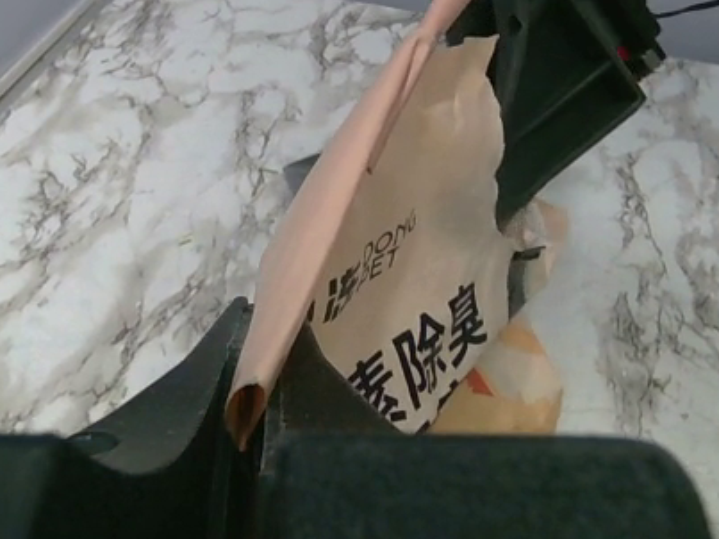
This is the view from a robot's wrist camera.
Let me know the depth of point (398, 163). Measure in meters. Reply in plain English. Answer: Relative to the camera, point (398, 163) sits at a depth of 0.166 meters.
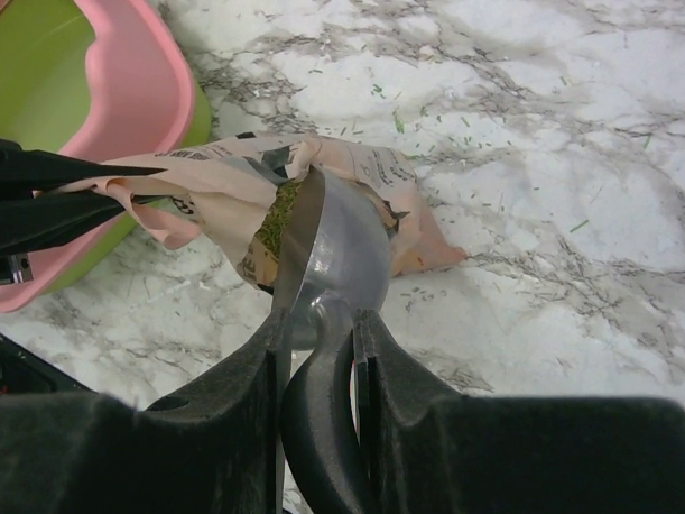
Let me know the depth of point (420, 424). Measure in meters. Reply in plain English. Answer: Relative to the camera, point (420, 424) sits at a depth of 0.043 meters.
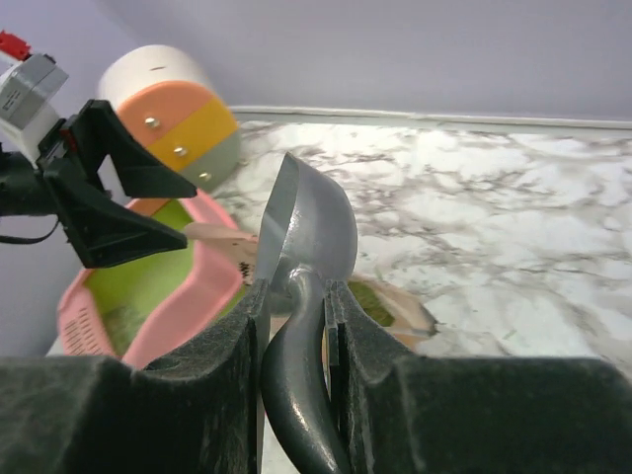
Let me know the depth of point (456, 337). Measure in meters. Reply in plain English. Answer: Relative to the camera, point (456, 337) sits at a depth of 0.518 meters.
